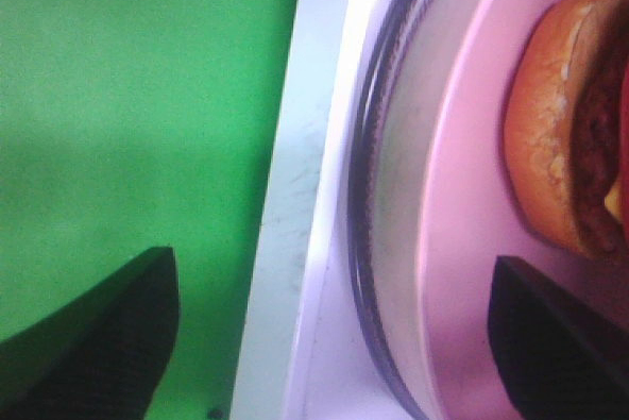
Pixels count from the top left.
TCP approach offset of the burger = 6.0 centimeters
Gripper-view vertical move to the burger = Up
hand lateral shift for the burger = Right 8.2 centimeters
